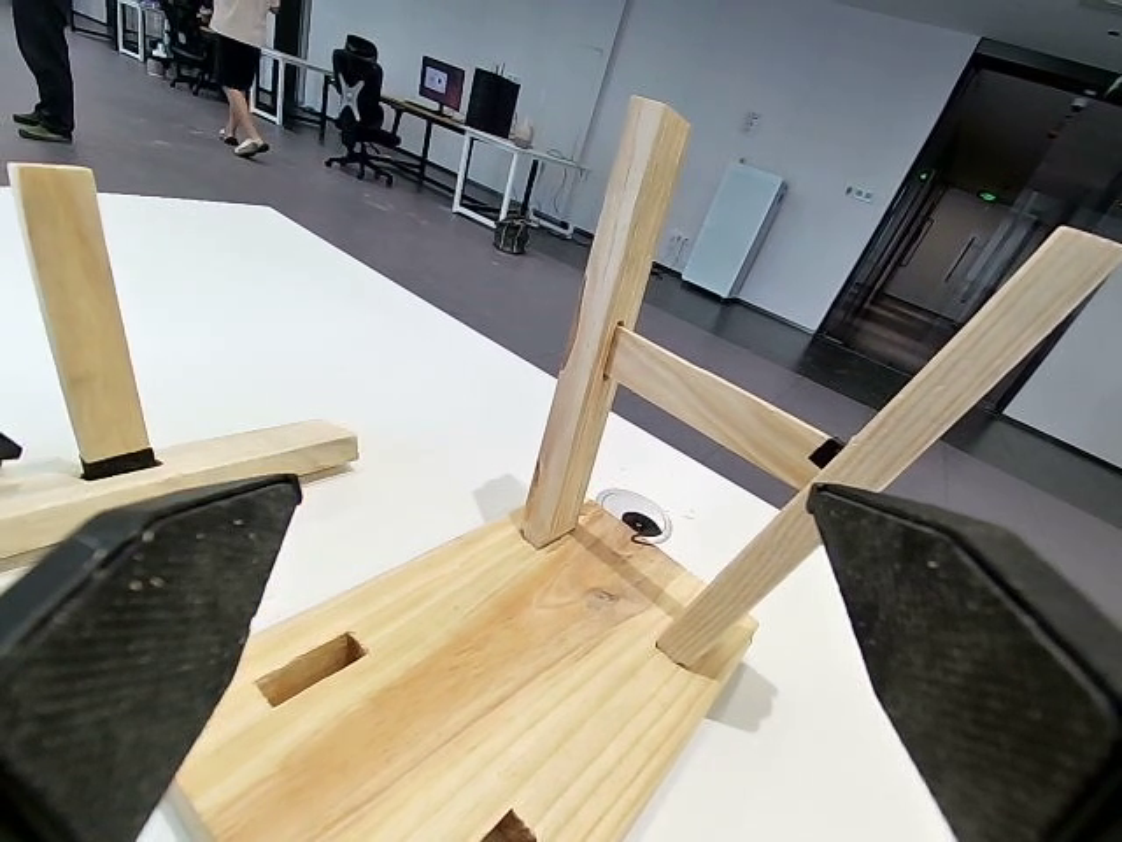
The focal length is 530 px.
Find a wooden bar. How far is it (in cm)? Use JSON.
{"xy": [742, 421], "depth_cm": 23.2}
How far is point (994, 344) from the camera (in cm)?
16.6
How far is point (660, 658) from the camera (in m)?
0.25
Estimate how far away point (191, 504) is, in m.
0.07
